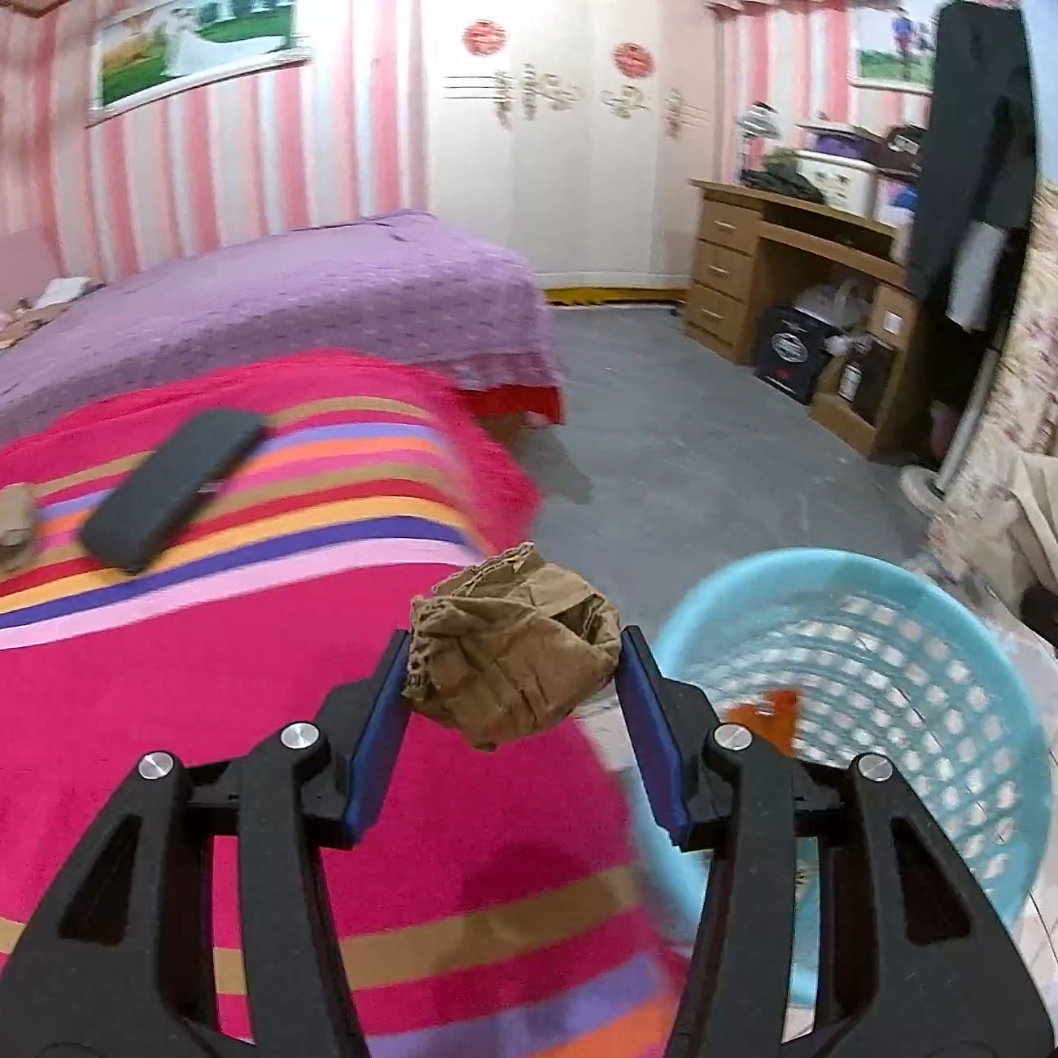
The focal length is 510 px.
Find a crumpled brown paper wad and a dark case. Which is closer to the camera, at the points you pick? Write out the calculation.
Crumpled brown paper wad: pixel (509, 646), depth ≈ 9.7 cm
Dark case: pixel (177, 487), depth ≈ 26.1 cm
Comparison: 9.7 < 26.1
Closer: crumpled brown paper wad
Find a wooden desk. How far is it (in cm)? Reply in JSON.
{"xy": [783, 269], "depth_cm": 159.2}
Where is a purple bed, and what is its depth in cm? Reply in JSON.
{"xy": [269, 309], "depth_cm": 82.1}
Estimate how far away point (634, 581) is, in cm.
92.5
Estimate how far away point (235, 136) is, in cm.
178.1
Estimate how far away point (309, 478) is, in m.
0.29
